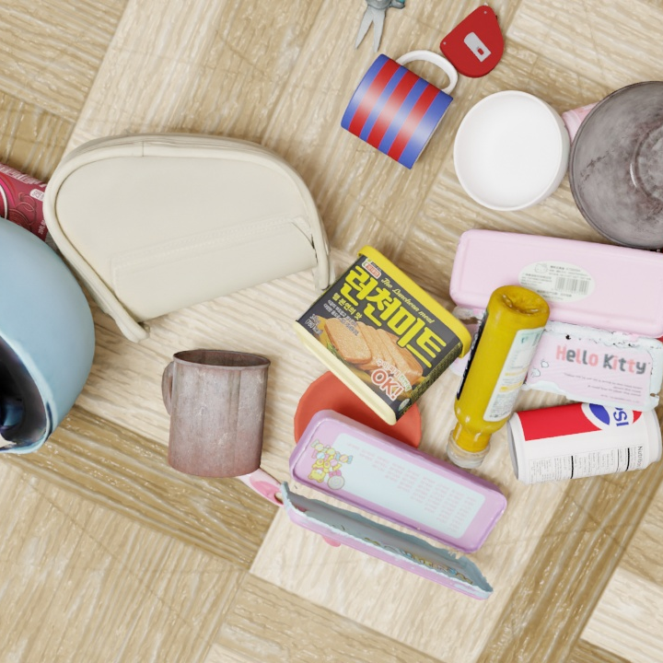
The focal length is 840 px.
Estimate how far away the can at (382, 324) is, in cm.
76.7
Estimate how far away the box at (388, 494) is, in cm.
76.5
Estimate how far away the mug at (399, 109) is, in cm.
77.4
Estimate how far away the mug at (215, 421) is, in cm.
80.1
